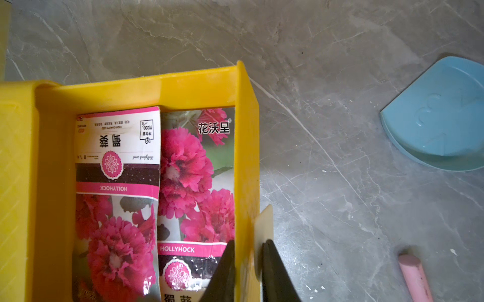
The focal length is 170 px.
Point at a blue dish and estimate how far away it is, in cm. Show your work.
Position in the image: (439, 114)
Edges: (431, 65), (431, 166)
Apparent size = 166 − 65 = 101 px
True size ≈ 14.2 cm
Distance from the camera = focal length × true size / apparent size = 170 × 14.2 / 101 = 23.9 cm
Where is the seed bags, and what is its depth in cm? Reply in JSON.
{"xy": [183, 178], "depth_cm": 15.6}
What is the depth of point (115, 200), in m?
0.16
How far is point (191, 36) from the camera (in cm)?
32.2
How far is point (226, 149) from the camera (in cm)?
15.1
